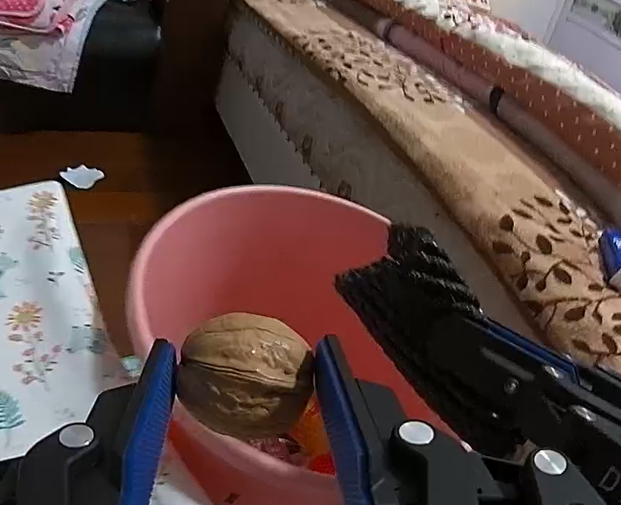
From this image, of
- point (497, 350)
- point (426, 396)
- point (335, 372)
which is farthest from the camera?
point (426, 396)

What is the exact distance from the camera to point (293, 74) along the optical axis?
2.899 feet

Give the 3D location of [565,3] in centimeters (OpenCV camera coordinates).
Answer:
(175.4, -158.9, 233.9)

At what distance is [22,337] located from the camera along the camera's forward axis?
0.207 metres

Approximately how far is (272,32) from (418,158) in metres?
0.568

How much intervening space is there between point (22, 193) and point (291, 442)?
30.2cm

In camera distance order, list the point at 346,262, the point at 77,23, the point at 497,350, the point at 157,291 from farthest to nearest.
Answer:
the point at 77,23
the point at 346,262
the point at 157,291
the point at 497,350

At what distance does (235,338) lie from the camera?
0.379 feet

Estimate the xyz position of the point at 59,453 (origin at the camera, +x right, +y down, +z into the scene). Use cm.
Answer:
(-4.4, 3.7, 6.7)

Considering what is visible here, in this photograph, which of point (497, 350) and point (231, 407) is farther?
point (497, 350)

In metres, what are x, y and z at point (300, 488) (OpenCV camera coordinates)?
(-0.002, 0.097, 0.171)

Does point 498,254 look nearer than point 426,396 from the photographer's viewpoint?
No

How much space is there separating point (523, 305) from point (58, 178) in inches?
41.90

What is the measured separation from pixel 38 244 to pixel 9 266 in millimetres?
24

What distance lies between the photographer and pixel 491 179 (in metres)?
0.539

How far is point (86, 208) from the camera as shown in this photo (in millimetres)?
983

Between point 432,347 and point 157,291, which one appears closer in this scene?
point 432,347

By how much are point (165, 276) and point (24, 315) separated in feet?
0.284

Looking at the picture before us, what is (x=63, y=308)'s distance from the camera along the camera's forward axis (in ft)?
0.739

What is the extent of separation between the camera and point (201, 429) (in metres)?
0.173

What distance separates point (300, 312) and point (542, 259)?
268 millimetres

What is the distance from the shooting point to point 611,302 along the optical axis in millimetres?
409

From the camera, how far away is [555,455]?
7.1cm
